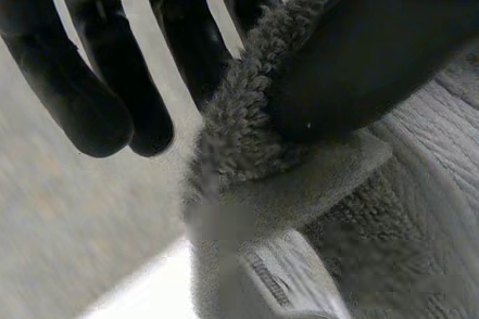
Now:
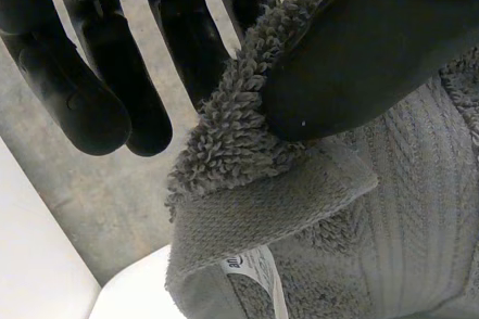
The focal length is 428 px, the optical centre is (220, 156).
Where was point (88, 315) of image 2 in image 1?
out of view
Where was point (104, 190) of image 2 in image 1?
out of view
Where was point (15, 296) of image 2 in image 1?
out of view
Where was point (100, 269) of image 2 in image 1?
out of view
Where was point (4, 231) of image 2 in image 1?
out of view
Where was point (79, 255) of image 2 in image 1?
out of view
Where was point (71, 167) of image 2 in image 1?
out of view
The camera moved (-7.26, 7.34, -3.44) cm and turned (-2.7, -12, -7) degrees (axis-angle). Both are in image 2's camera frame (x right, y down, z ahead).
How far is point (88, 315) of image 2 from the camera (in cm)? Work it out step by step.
In image 1: out of view, so can't triangulate
Estimated depth ~ 57.6 cm
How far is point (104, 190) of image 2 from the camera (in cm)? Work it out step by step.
In image 1: out of view, so can't triangulate
Estimated depth ~ 64.9 cm
